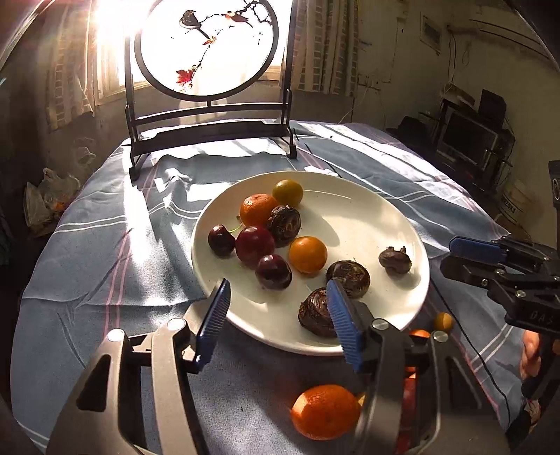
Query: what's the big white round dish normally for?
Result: serving or holding food
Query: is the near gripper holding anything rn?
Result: no, nothing between its fingertips
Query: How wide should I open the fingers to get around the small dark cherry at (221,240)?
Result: 0.031 m
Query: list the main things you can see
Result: plate, assorted fruit, tablecloth, round framed screen, curtains, grippers
